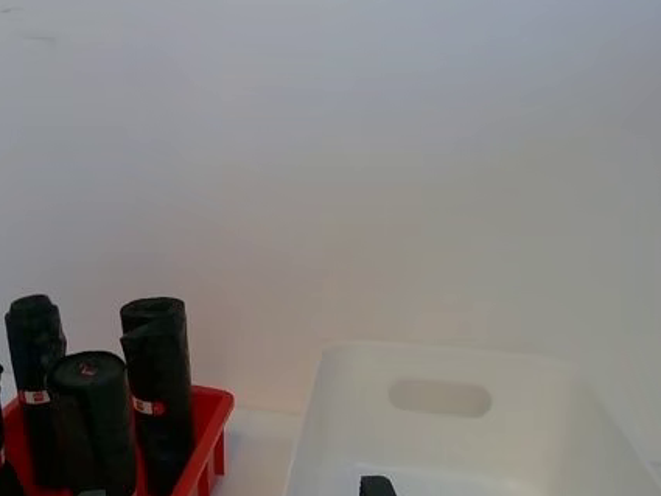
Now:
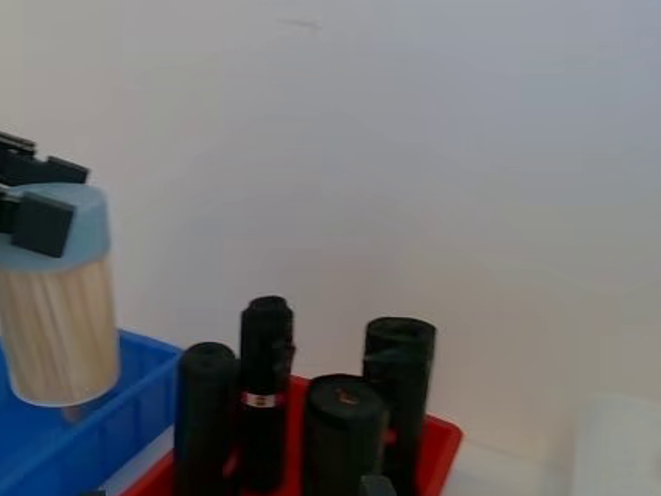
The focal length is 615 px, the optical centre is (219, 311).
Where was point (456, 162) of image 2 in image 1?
[198, 155]
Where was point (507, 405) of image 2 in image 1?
[280, 368]
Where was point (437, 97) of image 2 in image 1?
[173, 97]
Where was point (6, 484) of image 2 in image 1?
out of view
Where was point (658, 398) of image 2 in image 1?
[391, 341]
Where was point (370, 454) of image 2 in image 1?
[115, 418]
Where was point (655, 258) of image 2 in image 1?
[367, 222]
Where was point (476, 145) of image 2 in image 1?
[212, 138]
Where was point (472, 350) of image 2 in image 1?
[242, 324]
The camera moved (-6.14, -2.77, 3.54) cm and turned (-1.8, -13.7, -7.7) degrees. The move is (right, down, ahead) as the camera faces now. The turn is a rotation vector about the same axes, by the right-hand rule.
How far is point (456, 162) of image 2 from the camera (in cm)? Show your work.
Same point in image 1: (198, 155)
Lens distortion: small
Without the rotation = (198, 155) rotated by (1.8, 13.7, 7.7) degrees = (370, 139)
Disparity in x = 370 - 456 = -86 px
Pixels from centre = 370 - 219 = 151 px
Depth = (focal length · move right - pixels from centre · move ahead) / disparity = (615 · (-6.14) - 151 · 3.54) / (-86) = (-3776.1 - 534.54) / (-86) = -4310.64 / (-86) = 50.1 cm
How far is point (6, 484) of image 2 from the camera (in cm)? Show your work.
Same point in image 1: out of view, so can't triangulate
Depth by eye ≈ 39.6 cm
